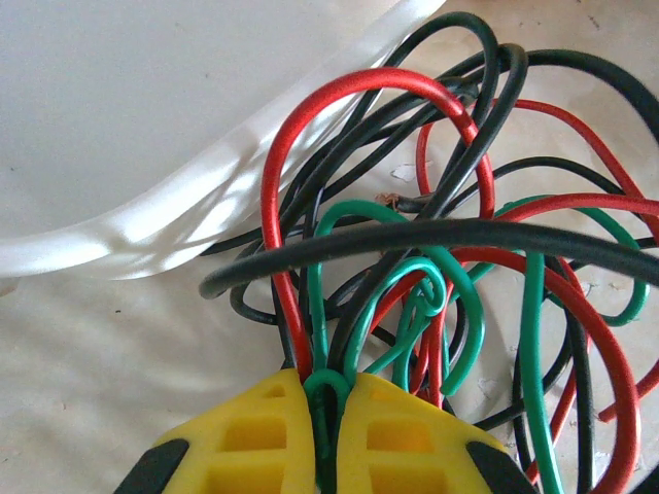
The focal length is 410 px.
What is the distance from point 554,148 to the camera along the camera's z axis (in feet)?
0.51

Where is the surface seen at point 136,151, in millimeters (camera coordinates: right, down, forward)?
(-65, -34, 140)

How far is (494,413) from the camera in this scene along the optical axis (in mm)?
126

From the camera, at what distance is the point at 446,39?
16.4cm

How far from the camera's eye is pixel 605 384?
0.429 ft

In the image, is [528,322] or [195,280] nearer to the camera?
[528,322]

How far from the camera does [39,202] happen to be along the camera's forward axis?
0.437 feet

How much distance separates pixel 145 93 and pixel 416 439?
143 millimetres

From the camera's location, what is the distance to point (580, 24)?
171 millimetres

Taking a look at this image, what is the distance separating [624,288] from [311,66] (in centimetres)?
13.9

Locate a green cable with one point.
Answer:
[317, 298]

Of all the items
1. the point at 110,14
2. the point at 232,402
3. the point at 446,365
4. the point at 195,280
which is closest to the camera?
the point at 232,402

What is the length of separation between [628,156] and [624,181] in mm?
32

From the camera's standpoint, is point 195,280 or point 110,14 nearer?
point 195,280

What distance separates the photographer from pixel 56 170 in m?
0.14

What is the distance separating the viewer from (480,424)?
124 mm

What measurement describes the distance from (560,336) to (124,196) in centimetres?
15.4

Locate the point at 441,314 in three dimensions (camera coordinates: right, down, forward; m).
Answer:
(0.030, 0.016, 0.101)
